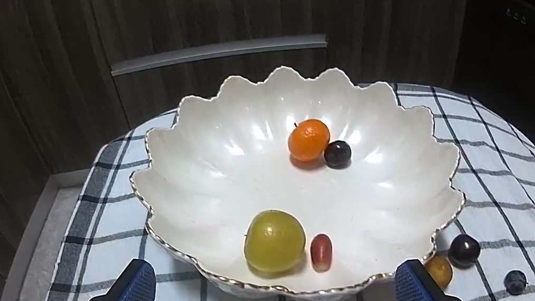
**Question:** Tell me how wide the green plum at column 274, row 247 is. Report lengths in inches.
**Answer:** 1.7 in

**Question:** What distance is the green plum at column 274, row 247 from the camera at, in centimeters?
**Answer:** 22.4 cm

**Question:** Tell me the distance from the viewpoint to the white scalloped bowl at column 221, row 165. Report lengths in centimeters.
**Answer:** 34.1 cm

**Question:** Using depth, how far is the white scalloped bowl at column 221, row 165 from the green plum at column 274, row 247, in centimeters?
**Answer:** 14.3 cm

